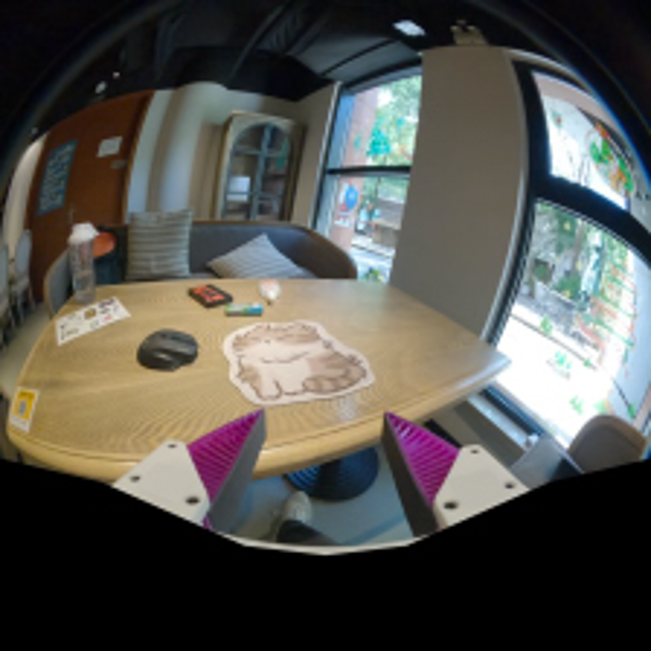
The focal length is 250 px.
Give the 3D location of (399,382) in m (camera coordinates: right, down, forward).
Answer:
(0.134, 0.105, 0.442)

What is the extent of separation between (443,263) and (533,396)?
35.46 inches

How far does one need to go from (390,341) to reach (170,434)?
0.493 m

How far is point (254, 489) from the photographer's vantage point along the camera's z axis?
2.789ft

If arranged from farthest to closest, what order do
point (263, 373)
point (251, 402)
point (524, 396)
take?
1. point (524, 396)
2. point (263, 373)
3. point (251, 402)

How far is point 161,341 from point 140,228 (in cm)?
129.1

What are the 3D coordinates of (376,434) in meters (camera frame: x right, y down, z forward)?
(0.072, 0.157, 0.334)

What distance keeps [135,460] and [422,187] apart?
1.584m

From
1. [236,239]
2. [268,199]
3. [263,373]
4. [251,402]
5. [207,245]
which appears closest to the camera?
[251,402]

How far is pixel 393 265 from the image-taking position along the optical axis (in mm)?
1507

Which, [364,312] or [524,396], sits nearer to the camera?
[364,312]

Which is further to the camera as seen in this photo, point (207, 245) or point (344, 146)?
point (344, 146)

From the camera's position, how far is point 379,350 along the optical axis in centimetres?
53.5

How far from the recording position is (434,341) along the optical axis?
2.064 ft

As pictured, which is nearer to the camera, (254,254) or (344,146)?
(254,254)

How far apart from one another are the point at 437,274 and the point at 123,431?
140.7cm

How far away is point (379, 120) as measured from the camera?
5.075ft

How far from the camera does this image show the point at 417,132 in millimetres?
1134

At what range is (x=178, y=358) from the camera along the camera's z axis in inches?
14.16

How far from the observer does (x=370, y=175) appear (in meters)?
1.728

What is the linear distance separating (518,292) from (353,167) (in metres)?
1.614

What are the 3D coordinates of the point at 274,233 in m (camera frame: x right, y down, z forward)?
(-0.359, -0.632, 1.678)

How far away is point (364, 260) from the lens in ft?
6.696
